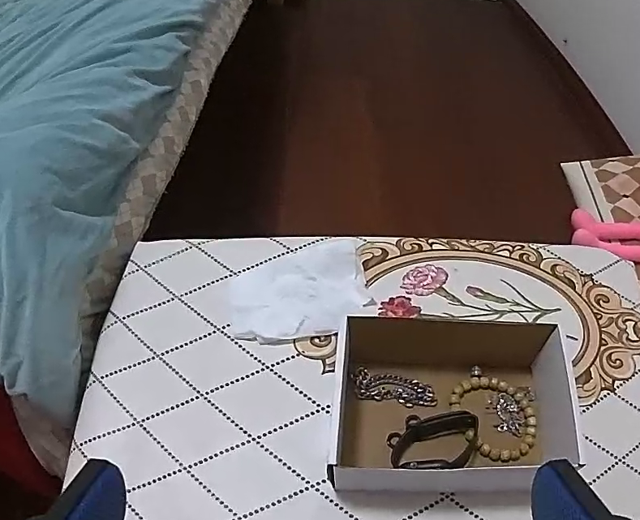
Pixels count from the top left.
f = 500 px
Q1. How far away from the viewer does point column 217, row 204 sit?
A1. 1227 mm

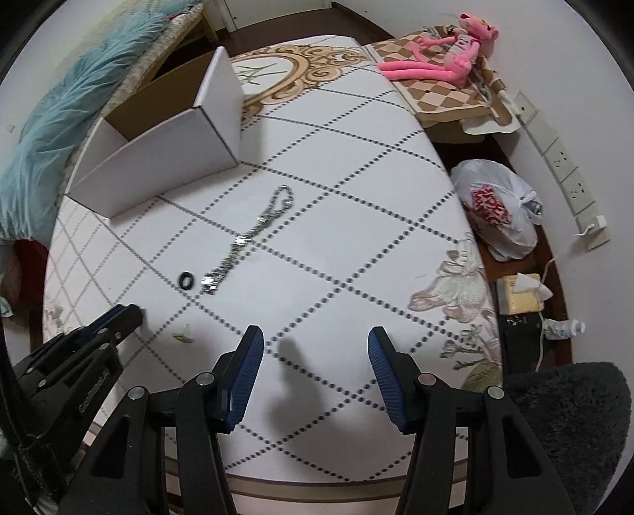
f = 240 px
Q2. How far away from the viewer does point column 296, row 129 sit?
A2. 186 mm

